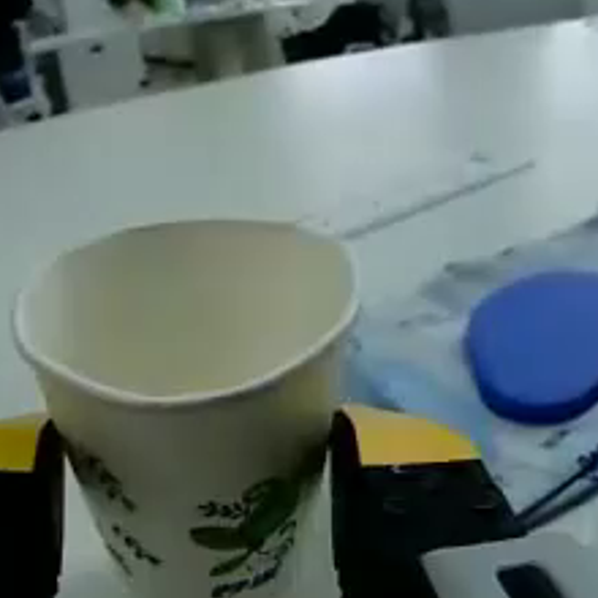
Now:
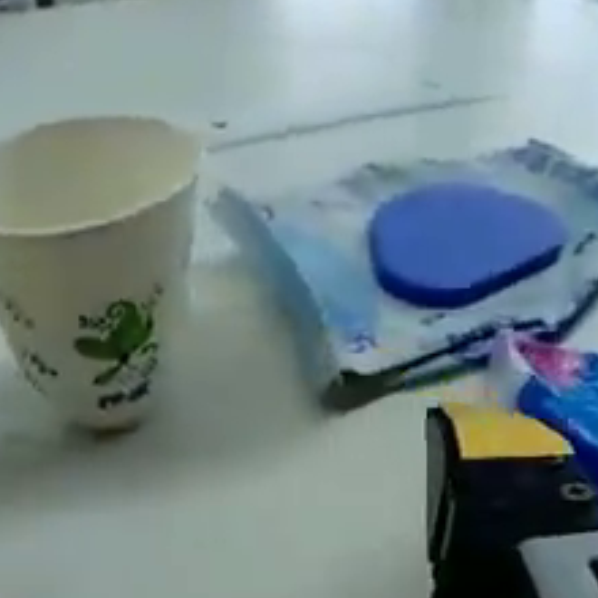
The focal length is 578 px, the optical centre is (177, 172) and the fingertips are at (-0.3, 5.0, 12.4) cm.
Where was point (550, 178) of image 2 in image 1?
out of view
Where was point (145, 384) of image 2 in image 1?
[274, 567]
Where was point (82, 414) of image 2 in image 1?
out of view
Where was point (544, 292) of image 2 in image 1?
out of view
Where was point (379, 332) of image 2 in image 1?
[504, 469]
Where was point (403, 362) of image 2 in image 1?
[537, 500]
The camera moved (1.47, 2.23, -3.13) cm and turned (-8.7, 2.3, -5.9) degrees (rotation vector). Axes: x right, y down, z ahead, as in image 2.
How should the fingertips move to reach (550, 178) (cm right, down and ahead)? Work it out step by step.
Match in image 1: out of view, so can't triangulate
Depth by eye ≈ 27.2 cm
Right of the camera ≈ 20.6 cm
Down from the camera ≈ 0.3 cm
From the fingertips = (right, down, depth) - fingertips = (20.6, 0.3, 27.2) - (-0.3, 5.0, 12.4) = (20.9, -4.7, 14.8) cm
Is that point where the fingertips would close? no
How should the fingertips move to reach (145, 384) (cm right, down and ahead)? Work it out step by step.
Match in image 1: (274, 567)
Lens distortion: too large to triangulate
Depth by eye ≈ 16.2 cm
Right of the camera ≈ -1.0 cm
Down from the camera ≈ 6.2 cm
From the fingertips = (right, down, depth) - fingertips = (-1.0, 6.2, 16.2) - (-0.3, 5.0, 12.4) = (-0.7, 1.2, 3.8) cm
Is that point where the fingertips would close? no
